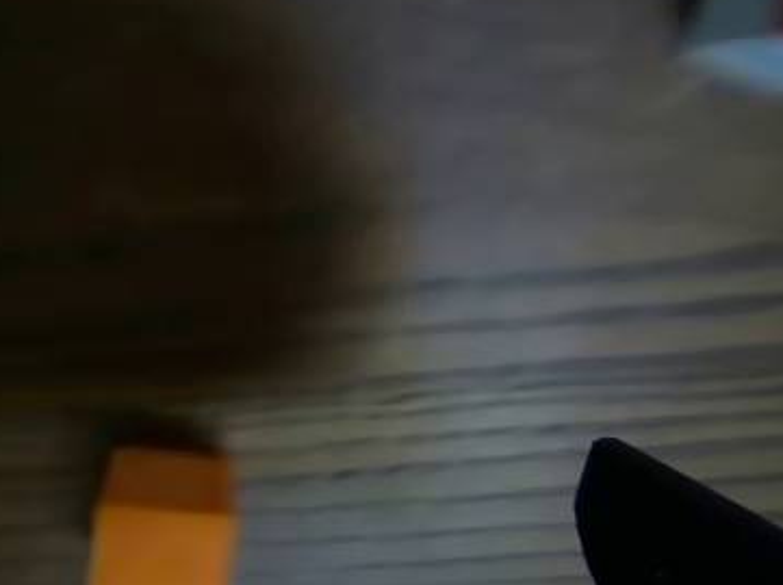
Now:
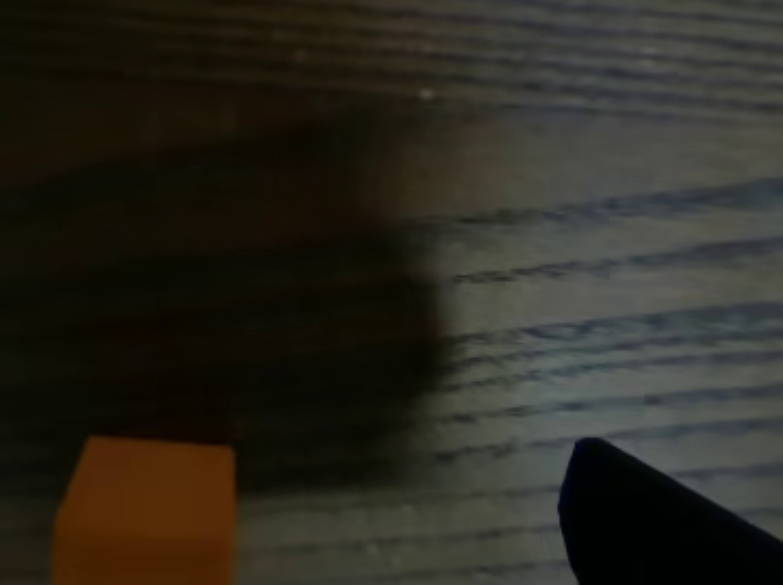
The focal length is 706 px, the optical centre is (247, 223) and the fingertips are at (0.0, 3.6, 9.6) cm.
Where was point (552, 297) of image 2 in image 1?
[472, 347]
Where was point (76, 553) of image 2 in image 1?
[116, 524]
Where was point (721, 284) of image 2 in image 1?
[600, 340]
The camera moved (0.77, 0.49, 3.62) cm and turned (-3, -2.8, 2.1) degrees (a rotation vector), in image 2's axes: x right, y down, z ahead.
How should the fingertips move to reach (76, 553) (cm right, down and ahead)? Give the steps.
In image 1: (116, 524)
Lens distortion: small
Without the rotation = (116, 524) rotated by (3, 2.8, -2.1) degrees = (164, 483)
Shift in x = 164 - 76 = 88 px
Pixels from centre = 164 - 247 = -83 px
Depth = (focal length * move right - pixels from centre * move ahead) / shift = (706 * 0.77 - (-83) * 3.62) / 88 = (543.62 - (-300.46)) / 88 = 844.08 / 88 = 9.6 cm
Right of the camera = (x - centre x) * depth / focal length = (76 - 247) * 9.6 / 706 = -2.3 cm
Down from the camera = (y - centre y) * depth / focal length = (553 - 223) * 9.6 / 706 = 4.5 cm
From the fingertips = (right, down, depth) - fingertips = (-2.3, 4.5, 9.6) - (0.0, 3.6, 9.6) = (-2.3, 0.9, 0.0) cm
Between the fingers? maybe
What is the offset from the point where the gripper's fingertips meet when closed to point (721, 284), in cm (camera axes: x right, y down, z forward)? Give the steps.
In image 1: (600, 340)
Lens distortion: small
Without the rotation = (600, 340) rotated by (3, 2.8, -2.1) degrees = (645, 291)
Shift in x = 645 - 721 = -76 px
Pixels from centre = 645 - 247 = 398 px
Depth = (focal length * move right - pixels from centre * move ahead) / shift = (706 * 0.77 - 398 * 3.62) / (-76) = (543.62 - 1440.76) / (-76) = -897.14 / (-76) = 11.8 cm
Right of the camera = (x - centre x) * depth / focal length = (721 - 247) * 11.8 / 706 = 7.9 cm
Down from the camera = (y - centre y) * depth / focal length = (284 - 223) * 11.8 / 706 = 1.0 cm
From the fingertips = (right, down, depth) - fingertips = (7.9, 1.0, 11.8) - (0.0, 3.6, 9.6) = (7.9, -2.6, 2.2) cm
Between the fingers? no
